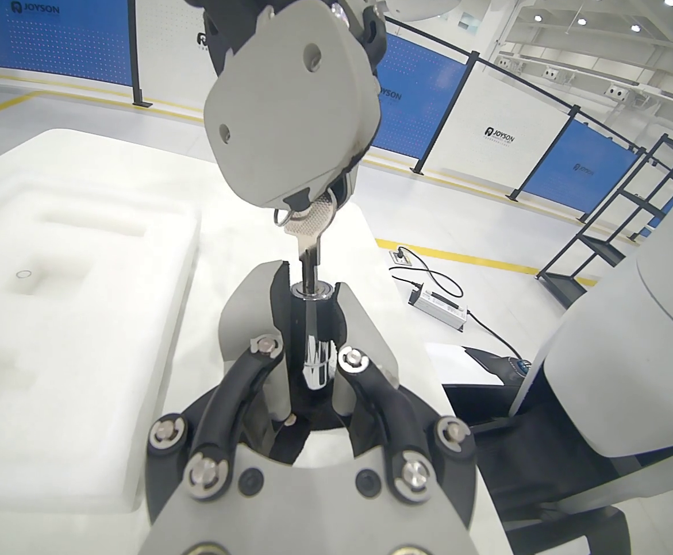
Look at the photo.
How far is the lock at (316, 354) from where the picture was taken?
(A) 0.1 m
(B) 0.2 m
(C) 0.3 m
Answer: A
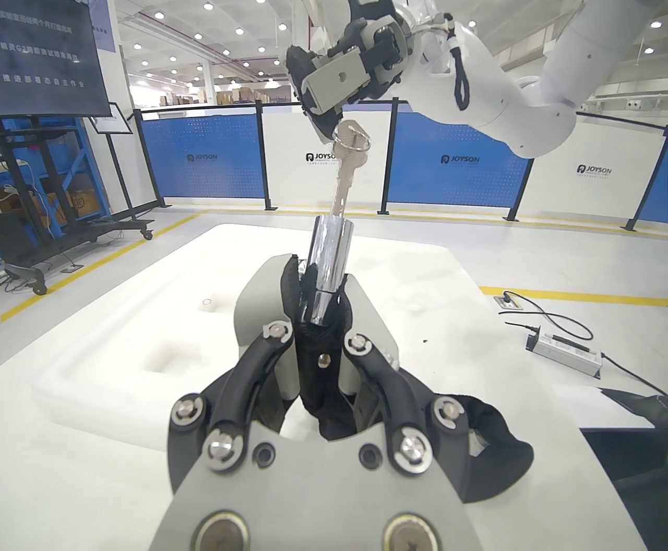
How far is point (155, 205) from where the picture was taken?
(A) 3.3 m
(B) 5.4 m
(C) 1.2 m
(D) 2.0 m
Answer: A
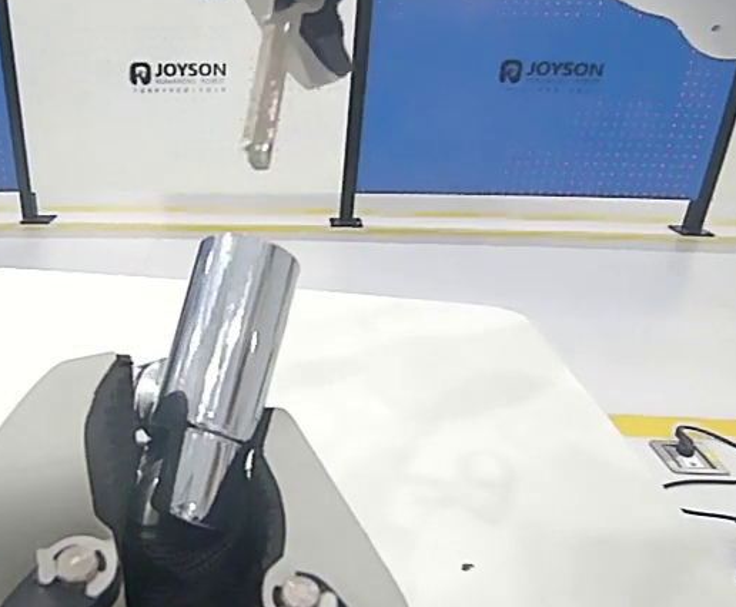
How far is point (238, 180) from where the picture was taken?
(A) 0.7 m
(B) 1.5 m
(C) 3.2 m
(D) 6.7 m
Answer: C
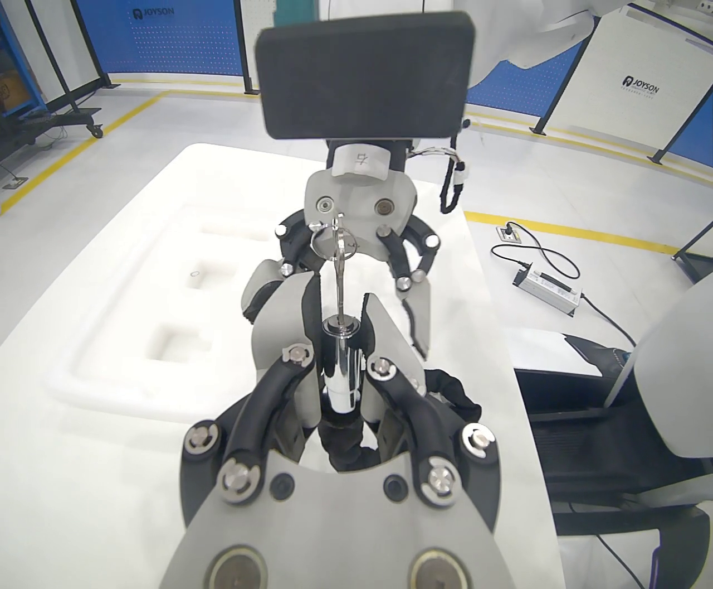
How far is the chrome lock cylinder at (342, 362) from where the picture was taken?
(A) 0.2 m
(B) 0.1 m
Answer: B
